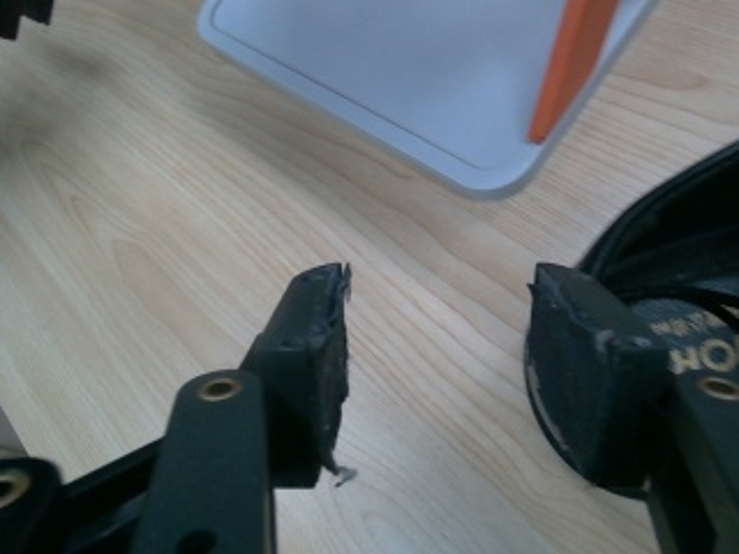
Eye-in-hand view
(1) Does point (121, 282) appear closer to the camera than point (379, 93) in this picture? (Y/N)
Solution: N
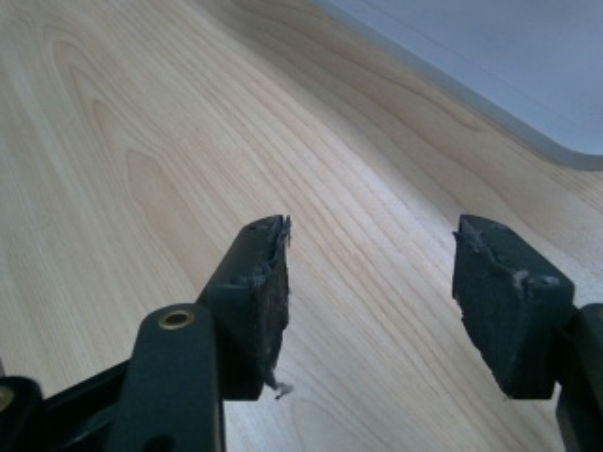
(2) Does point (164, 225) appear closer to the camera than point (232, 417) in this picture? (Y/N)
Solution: N
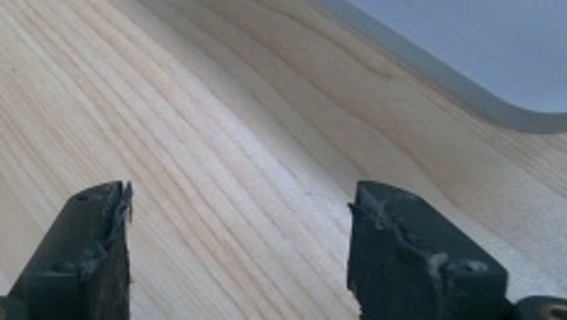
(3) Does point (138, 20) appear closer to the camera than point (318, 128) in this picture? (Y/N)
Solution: N
